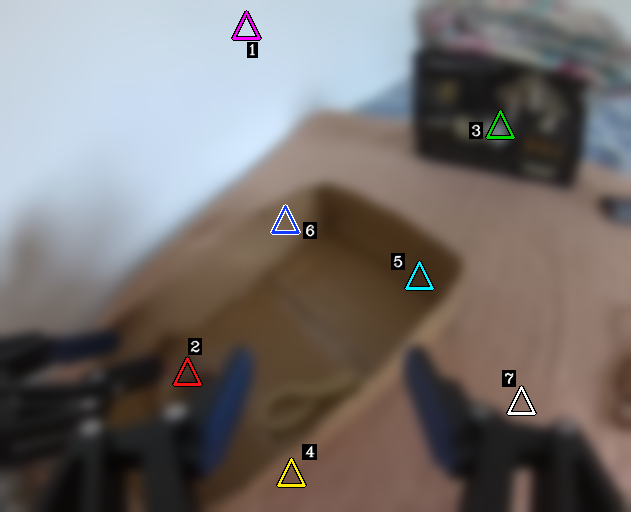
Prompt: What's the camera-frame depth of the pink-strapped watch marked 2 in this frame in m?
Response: 0.212 m

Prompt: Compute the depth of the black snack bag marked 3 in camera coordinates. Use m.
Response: 0.311 m

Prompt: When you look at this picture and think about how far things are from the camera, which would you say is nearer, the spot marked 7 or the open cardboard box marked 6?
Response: the spot marked 7

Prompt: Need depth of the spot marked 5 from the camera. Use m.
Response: 0.233 m

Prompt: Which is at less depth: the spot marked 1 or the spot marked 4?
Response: the spot marked 4

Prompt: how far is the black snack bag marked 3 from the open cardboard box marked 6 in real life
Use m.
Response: 0.292 m

